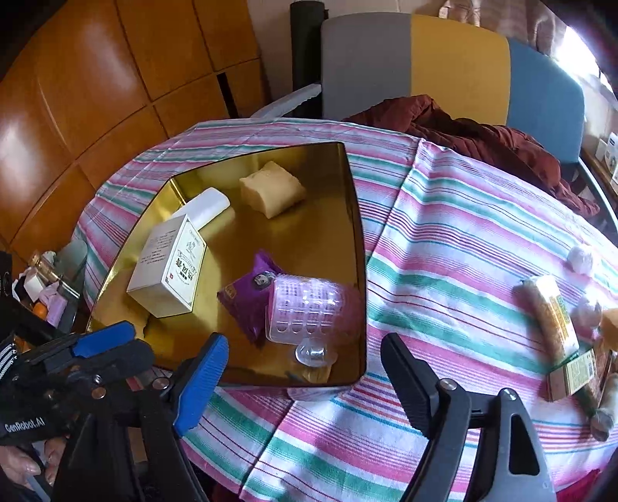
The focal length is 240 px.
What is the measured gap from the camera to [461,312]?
0.568 ft

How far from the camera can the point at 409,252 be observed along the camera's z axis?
0.750 feet

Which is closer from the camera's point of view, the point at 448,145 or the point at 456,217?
the point at 456,217

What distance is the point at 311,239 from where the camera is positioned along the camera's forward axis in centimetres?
24.9

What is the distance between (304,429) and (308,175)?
0.295 meters

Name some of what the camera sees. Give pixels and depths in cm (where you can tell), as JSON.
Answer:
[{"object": "dark red garment", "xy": [482, 142], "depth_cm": 34.3}, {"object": "small white ball", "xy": [579, 258]}, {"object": "long wrapped snack packet", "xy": [552, 312]}]

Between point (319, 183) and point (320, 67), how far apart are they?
0.850 metres

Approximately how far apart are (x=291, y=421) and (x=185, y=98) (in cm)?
117.2

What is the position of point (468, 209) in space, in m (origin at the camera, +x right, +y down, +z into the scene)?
(0.208, -0.076, 0.241)

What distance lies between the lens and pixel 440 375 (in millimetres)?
148

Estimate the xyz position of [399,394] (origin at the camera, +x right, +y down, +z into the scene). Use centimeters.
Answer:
(4.0, 5.2, 8.3)

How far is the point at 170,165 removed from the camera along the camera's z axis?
0.489 meters

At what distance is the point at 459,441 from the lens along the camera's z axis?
42 millimetres

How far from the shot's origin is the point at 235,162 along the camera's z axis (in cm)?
30.4

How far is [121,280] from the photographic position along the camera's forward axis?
202 millimetres

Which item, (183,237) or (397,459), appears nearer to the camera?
(397,459)

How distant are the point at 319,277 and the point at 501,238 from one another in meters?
0.228

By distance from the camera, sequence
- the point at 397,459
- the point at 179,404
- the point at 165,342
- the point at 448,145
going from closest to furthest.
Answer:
the point at 179,404
the point at 397,459
the point at 165,342
the point at 448,145
